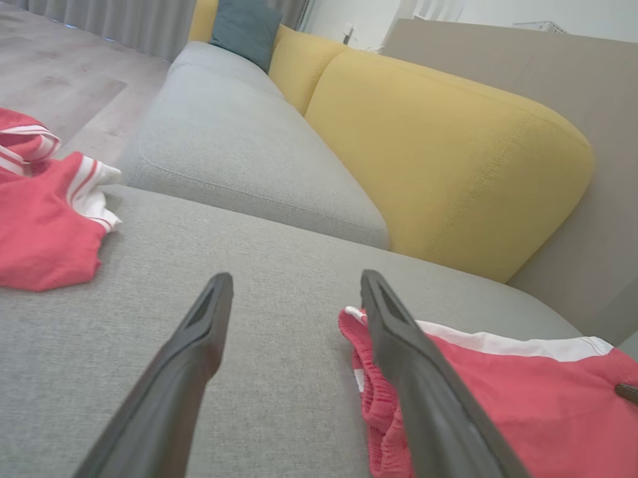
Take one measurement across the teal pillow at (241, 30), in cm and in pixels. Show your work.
True size ~ 43.7 cm
Edges: (214, 24), (274, 38)
Size in the image = sqrt((274 - 214)**2 + (38 - 24)**2) = 62 px
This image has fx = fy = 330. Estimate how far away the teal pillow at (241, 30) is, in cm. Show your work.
Depth = focal length * true size / size in the image = 330 * 43.7 / 62 = 232.6 cm
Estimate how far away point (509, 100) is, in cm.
63.4
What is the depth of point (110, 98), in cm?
166.5
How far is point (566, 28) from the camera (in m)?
1.067
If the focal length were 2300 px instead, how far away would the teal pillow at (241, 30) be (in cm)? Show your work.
Depth = focal length * true size / size in the image = 2300 * 43.7 / 62 = 1621.1 cm
